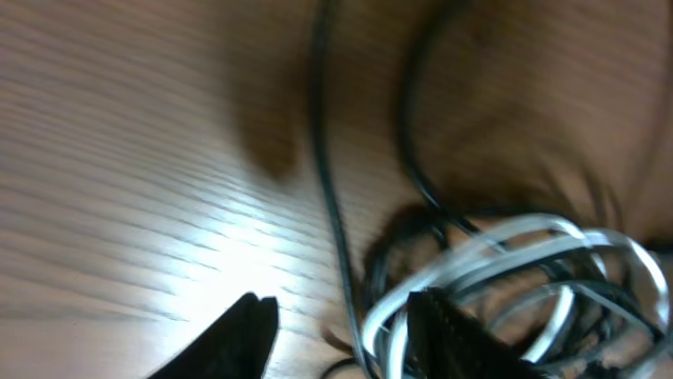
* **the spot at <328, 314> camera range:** 0.149 metres
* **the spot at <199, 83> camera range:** 0.114 metres
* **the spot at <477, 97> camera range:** 0.127 metres
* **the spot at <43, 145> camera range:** 0.114 metres
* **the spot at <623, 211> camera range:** 0.151 metres
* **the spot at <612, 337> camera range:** 0.161 metres
